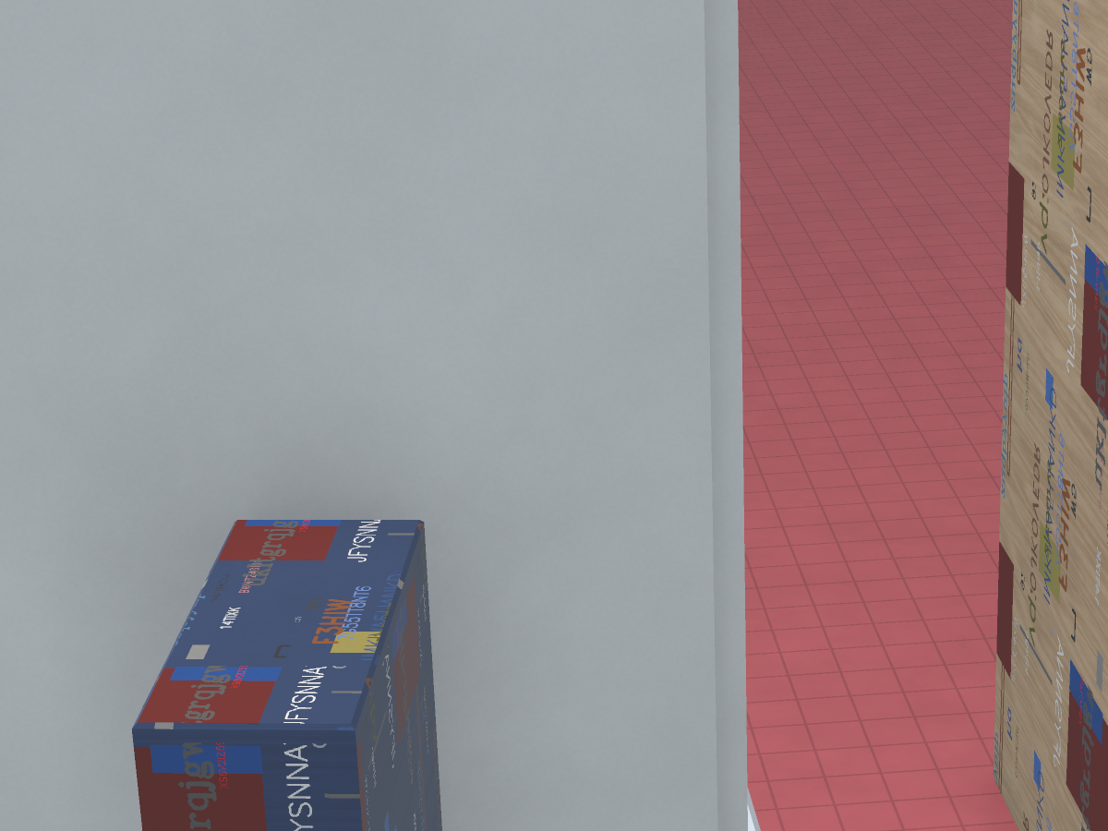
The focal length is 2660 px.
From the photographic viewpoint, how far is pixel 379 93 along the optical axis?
0.500m

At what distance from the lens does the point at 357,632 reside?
46.5cm

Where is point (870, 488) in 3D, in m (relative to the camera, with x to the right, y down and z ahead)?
(0.315, 0.073, 2.652)

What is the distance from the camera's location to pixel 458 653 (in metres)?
0.543

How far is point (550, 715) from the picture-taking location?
55.2 cm

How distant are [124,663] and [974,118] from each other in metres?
3.546

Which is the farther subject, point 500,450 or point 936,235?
point 936,235

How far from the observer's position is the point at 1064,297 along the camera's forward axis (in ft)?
5.847

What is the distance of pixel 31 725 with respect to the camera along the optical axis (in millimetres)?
532

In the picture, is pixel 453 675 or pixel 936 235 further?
pixel 936 235

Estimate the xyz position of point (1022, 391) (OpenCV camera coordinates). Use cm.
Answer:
(33.7, -1.8, 191.7)

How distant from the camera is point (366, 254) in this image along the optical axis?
0.510m

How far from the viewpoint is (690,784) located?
563mm

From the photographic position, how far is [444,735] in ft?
1.801

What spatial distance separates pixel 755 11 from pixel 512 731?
4245 millimetres

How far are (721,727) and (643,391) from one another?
80 millimetres

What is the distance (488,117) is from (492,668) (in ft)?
0.379

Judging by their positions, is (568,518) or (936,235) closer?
(568,518)

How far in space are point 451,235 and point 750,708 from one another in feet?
5.708

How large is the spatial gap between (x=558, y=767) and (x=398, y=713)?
0.278 ft

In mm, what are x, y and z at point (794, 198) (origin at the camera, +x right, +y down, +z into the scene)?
(326, -294, 3610)
